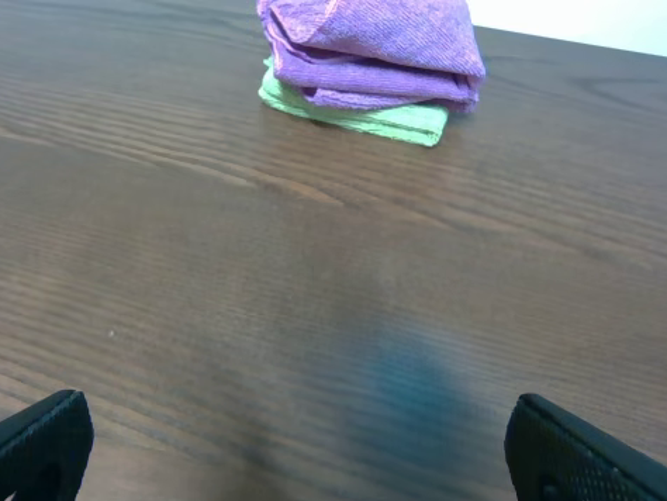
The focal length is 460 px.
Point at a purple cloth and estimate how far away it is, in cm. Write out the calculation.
Location: (370, 54)
Endpoints: (273, 55), (479, 55)
Size in pixels = 479 - 273 = 206 px
Physical size ≈ 14.3 cm
Depth = focal length * physical size / size in pixels = 460 * 14.3 / 206 = 31.9 cm
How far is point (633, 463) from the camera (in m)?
0.065
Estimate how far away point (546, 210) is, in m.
0.324
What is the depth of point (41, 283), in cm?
25.6
